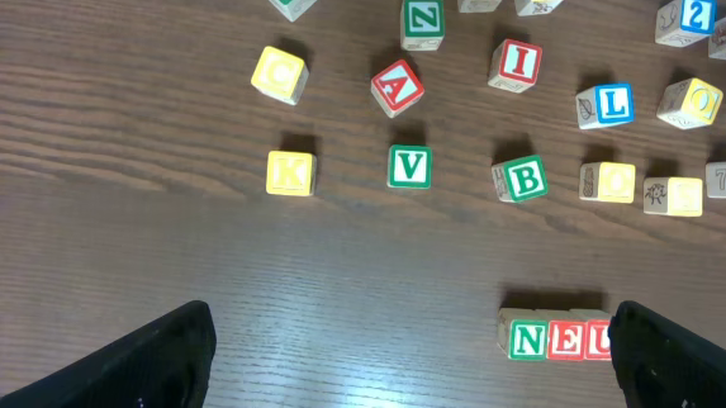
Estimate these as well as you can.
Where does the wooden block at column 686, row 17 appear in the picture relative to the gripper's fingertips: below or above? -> above
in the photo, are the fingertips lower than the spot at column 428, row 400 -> no
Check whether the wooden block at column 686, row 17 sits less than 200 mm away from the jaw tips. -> no
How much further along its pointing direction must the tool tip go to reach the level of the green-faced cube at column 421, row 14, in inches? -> 10.1 in
